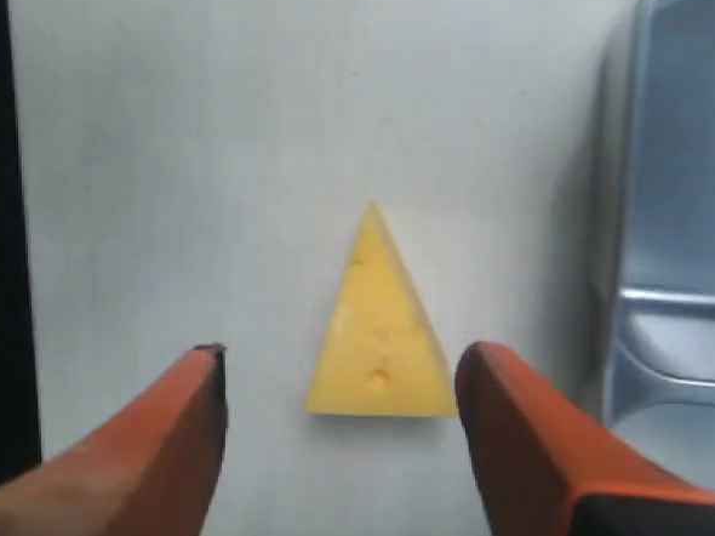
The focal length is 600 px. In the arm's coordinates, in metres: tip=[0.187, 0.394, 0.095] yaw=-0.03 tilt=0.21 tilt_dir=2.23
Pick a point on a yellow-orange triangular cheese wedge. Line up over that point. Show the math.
Yellow-orange triangular cheese wedge: pixel (373, 340)
Going straight down, the gripper lands at: (378, 281)
Offset right in the picture ~ 0.000 m
Offset up in the picture ~ -0.018 m
Picture right, in the arm's axes = (cos(yaw), sin(yaw)) = (cos(-0.03), sin(-0.03)) = (1.000, -0.030)
Picture up, in the arm's axes = (-sin(yaw), cos(yaw)) = (0.030, 1.000)
Move = offset right * picture right + offset up * picture up = 0.000 * (1.000, -0.030) + (-0.018) * (0.030, 1.000) = (-0.001, -0.018) m
New position = tip + move = (0.187, 0.394) + (-0.001, -0.018) = (0.186, 0.376) m
Length of the move = sqrt((-0.001)**2 + (-0.018)**2) = 0.018 m
Lined up already (within 0.02 m)? 0.018 < 0.02, so yes
